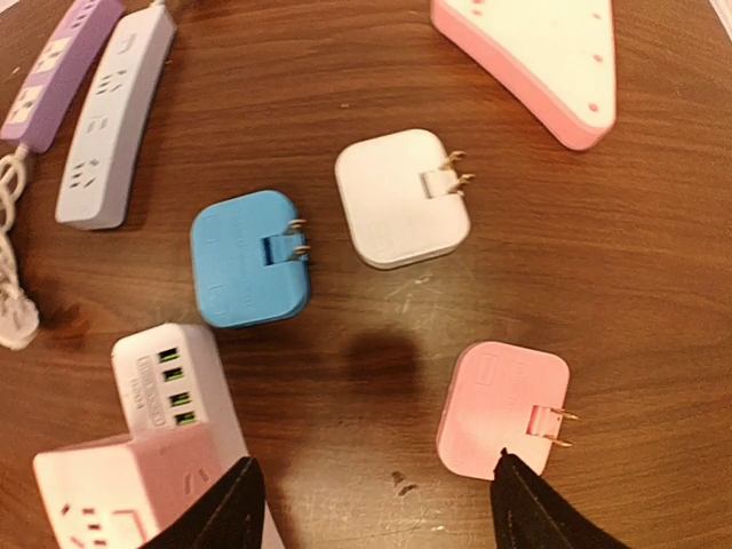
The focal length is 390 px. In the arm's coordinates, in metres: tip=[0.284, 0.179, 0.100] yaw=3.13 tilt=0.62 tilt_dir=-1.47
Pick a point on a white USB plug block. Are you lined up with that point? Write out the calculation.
White USB plug block: pixel (400, 183)
Going straight down, the gripper lands at: (393, 420)
Error right in the picture ≈ 0.008 m
Error up in the picture ≈ 0.114 m
Picture right, in the arm's axes = (cos(yaw), sin(yaw)) = (cos(3.13), sin(3.13)) = (-1.000, 0.012)
Picture up, in the arm's axes = (-sin(yaw), cos(yaw)) = (-0.012, -1.000)
Move = error right × picture right + error up × picture up = 0.008 × (-1.000, 0.012) + 0.114 × (-0.012, -1.000) = (-0.009, -0.114) m
Target = tip + move = (0.284, 0.179) + (-0.009, -0.114) = (0.275, 0.065) m
Distance to move = √((-0.009)² + (-0.114)²) = 0.114 m
Lined up (within 0.02 m)? 0.114 ≥ 0.02, so no
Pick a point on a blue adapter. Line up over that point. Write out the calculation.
Blue adapter: pixel (247, 239)
Going straight down, the gripper lands at: (393, 420)
Error right in the picture ≈ -0.069 m
Error up in the picture ≈ 0.089 m
Picture right, in the arm's axes = (cos(yaw), sin(yaw)) = (cos(3.13), sin(3.13)) = (-1.000, 0.012)
Picture up, in the arm's axes = (-sin(yaw), cos(yaw)) = (-0.012, -1.000)
Move = error right × picture right + error up × picture up = -0.069 × (-1.000, 0.012) + 0.089 × (-0.012, -1.000) = (0.068, -0.090) m
Target = tip + move = (0.284, 0.179) + (0.068, -0.090) = (0.352, 0.089) m
Distance to move = √(0.068² + (-0.090)²) = 0.113 m
Lined up before moving (within 0.02 m)? 0.113 ≥ 0.02, so no
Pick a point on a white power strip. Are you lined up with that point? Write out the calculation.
White power strip: pixel (100, 165)
Going straight down, the gripper lands at: (393, 420)
Error right in the picture ≈ -0.171 m
Error up in the picture ≈ 0.140 m
Picture right, in the arm's axes = (cos(yaw), sin(yaw)) = (cos(3.13), sin(3.13)) = (-1.000, 0.012)
Picture up, in the arm's axes = (-sin(yaw), cos(yaw)) = (-0.012, -1.000)
Move = error right × picture right + error up × picture up = -0.171 × (-1.000, 0.012) + 0.140 × (-0.012, -1.000) = (0.169, -0.142) m
Target = tip + move = (0.284, 0.179) + (0.169, -0.142) = (0.453, 0.037) m
Distance to move = √(0.169² + (-0.142)²) = 0.221 m
Lined up (within 0.02 m)? 0.221 ≥ 0.02, so no
